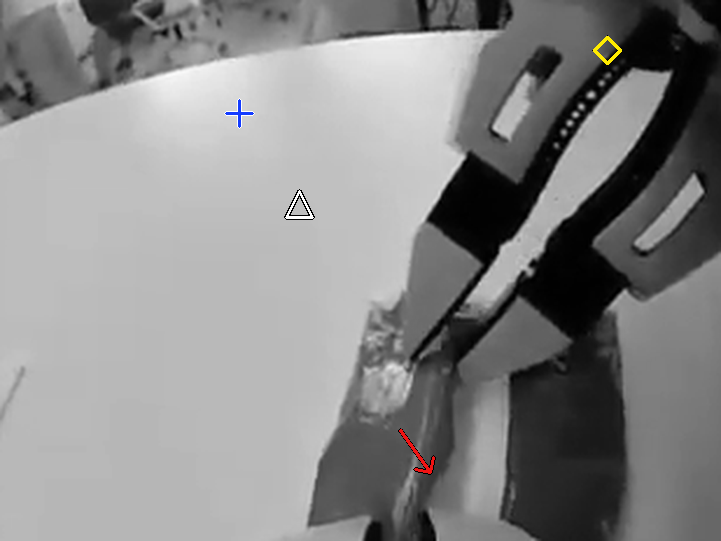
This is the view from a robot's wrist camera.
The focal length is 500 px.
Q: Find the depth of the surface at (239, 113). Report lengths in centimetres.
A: 43.5 cm
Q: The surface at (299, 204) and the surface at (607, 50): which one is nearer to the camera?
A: The surface at (607, 50)
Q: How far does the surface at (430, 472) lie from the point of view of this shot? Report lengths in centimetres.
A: 12.7 cm
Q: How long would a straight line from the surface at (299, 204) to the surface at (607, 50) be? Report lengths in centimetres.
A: 23.8 cm
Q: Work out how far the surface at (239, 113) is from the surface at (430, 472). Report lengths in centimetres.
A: 39.1 cm
